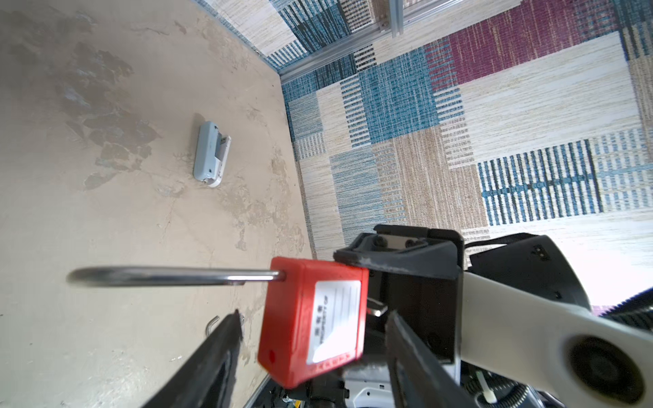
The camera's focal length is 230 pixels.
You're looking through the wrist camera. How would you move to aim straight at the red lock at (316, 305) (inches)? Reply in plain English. 0.1 in to the right and 0.4 in up in the gripper frame.
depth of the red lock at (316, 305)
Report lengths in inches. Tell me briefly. About 3.6 in from the camera.
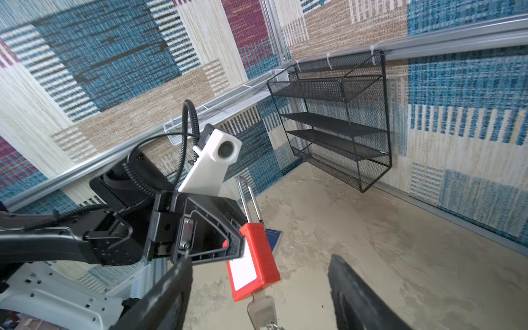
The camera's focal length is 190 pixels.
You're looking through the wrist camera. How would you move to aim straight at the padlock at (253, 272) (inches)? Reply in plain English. 0.2 in to the left and 1.8 in down in the gripper frame.
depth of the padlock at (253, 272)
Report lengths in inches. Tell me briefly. About 5.5 in from the camera.
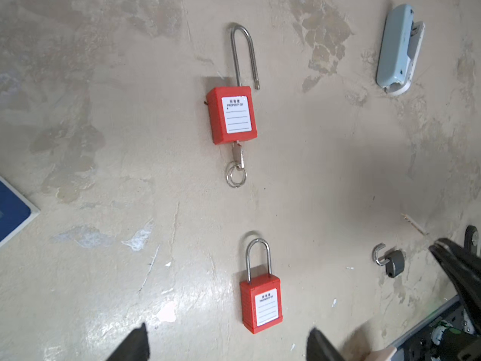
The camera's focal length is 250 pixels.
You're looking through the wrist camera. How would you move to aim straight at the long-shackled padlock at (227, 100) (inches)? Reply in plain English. 0.1 in to the right and 2.4 in up in the gripper frame.
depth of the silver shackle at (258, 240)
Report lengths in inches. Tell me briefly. About 10.7 in from the camera.
